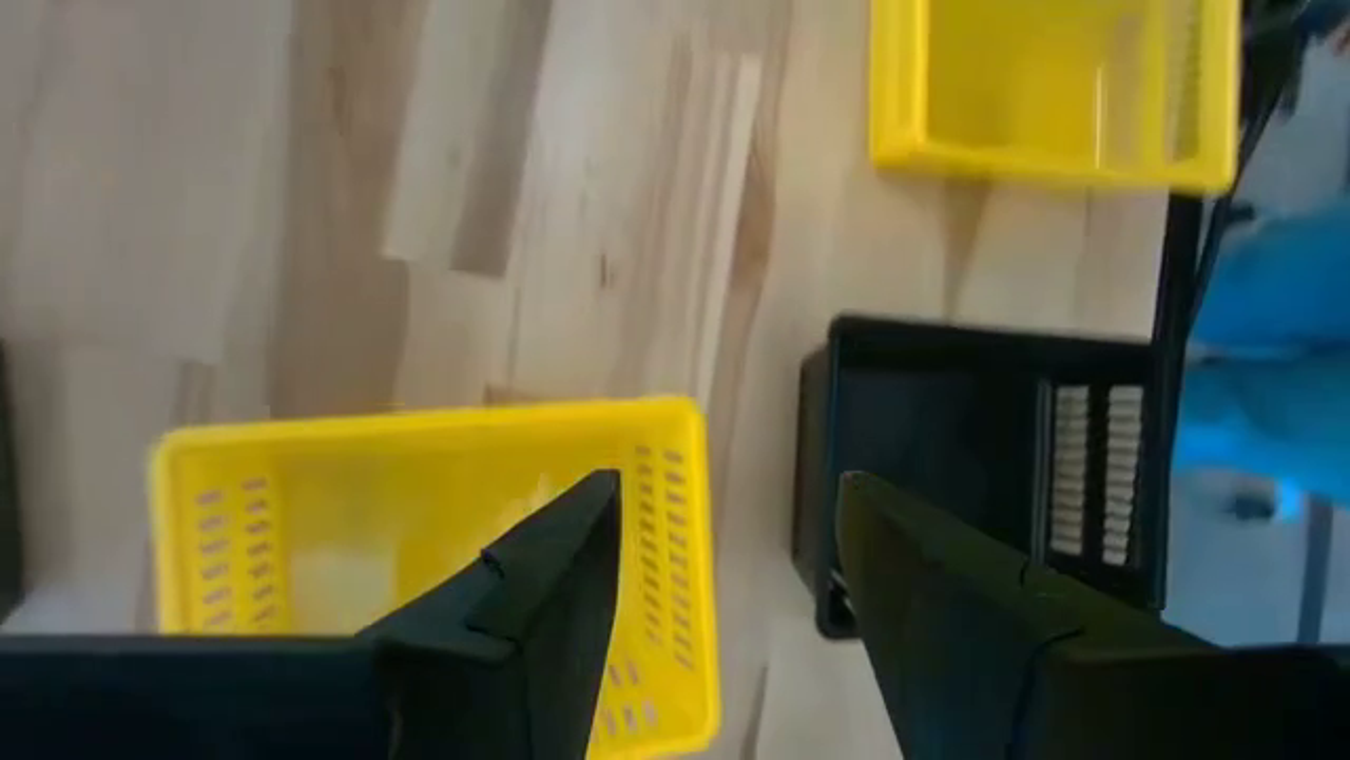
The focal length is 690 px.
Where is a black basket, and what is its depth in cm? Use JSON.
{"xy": [1005, 423], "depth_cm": 32.2}
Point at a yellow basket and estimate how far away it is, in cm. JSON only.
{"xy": [1070, 91], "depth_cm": 32.9}
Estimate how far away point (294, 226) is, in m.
0.24
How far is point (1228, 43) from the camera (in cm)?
27.8
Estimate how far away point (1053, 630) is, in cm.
6.0
